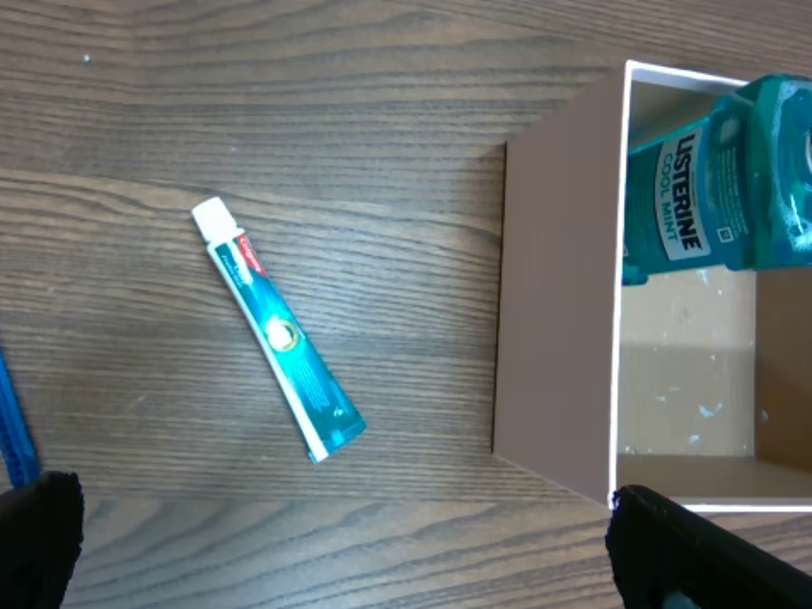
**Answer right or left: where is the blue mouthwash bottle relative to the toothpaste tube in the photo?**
Right

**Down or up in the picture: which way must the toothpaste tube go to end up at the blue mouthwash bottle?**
Up

